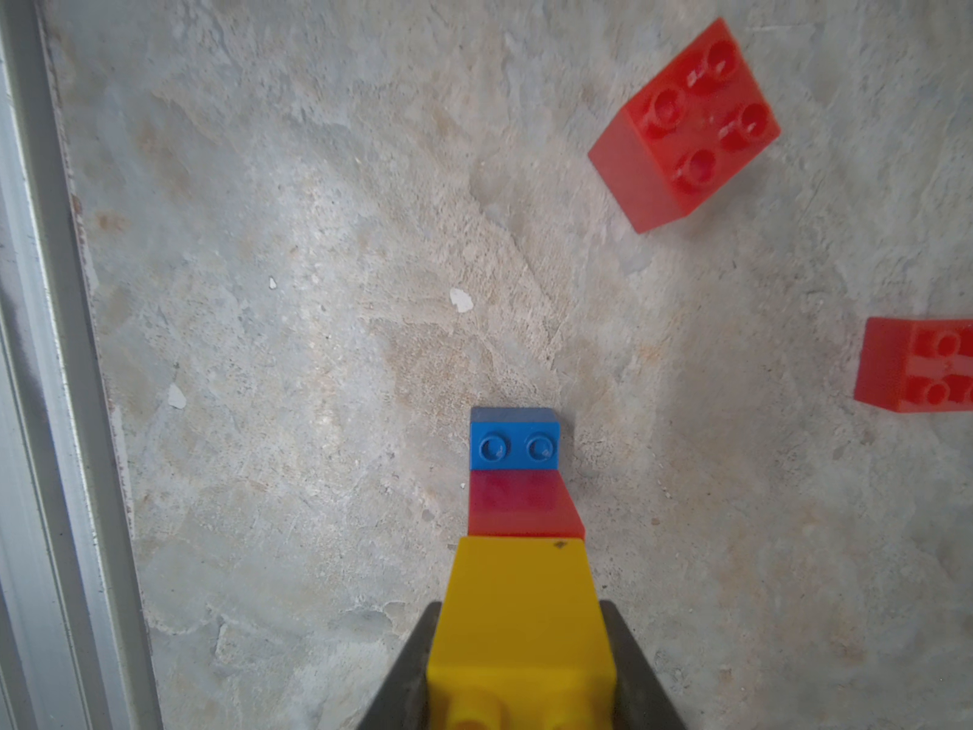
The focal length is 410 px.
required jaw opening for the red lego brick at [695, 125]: 32 mm
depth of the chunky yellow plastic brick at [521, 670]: 66 mm
